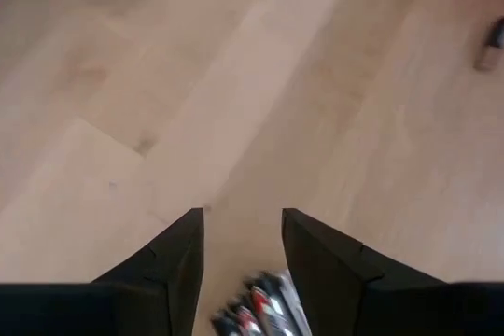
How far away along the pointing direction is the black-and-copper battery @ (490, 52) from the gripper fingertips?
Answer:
13.2 cm
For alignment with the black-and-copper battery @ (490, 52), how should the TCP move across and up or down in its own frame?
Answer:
right: 18.4 cm / up: 6.2 cm
